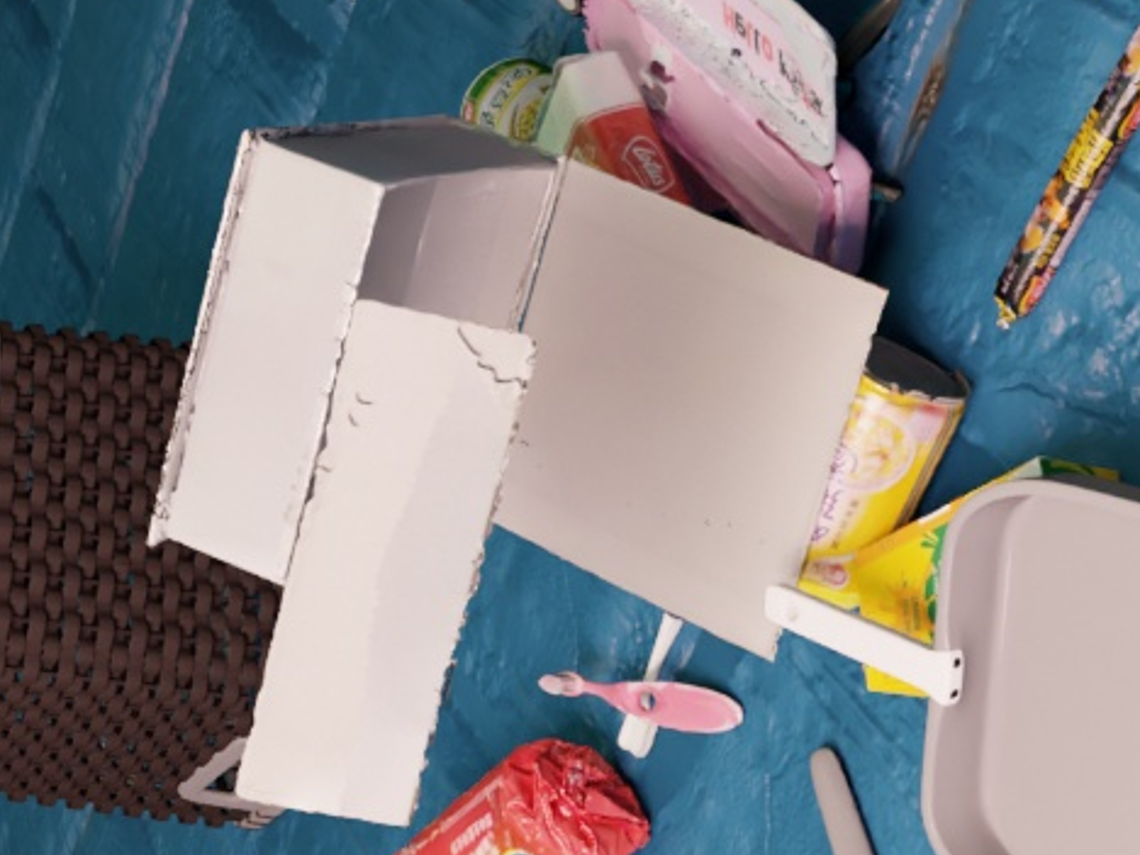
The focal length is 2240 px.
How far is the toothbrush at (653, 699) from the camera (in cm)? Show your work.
Edge pixels: (539, 685), (743, 716)
True size across the view: about 9.9 cm
Apparent size = sqrt((743 - 539)^2 + (716 - 685)^2) = 206 px
Distance = focal length * true size / apparent size = 2240 * 9.9 / 206 = 107.7 cm
